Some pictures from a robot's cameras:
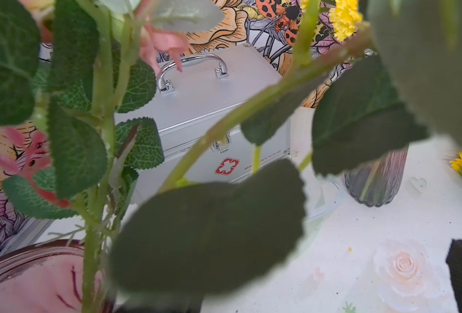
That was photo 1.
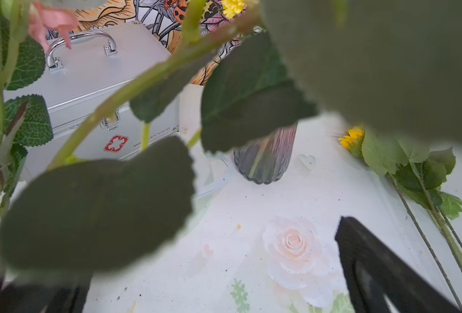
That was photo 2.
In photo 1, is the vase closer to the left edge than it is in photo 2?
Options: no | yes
no
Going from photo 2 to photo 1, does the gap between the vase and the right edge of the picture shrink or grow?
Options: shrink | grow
shrink
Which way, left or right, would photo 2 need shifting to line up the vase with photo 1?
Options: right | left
right
